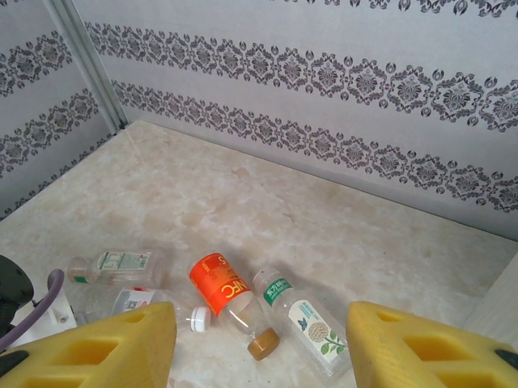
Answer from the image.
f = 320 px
> In the camera's image, would moving the white-capped bottle at (317,333) straight to the right head it toward the white cap at (200,317)?
no
> Which direction, right or left from the camera's perspective, does the white cap at (200,317) travel if someone pushes it directly toward the white-capped bottle at (317,333)?
right
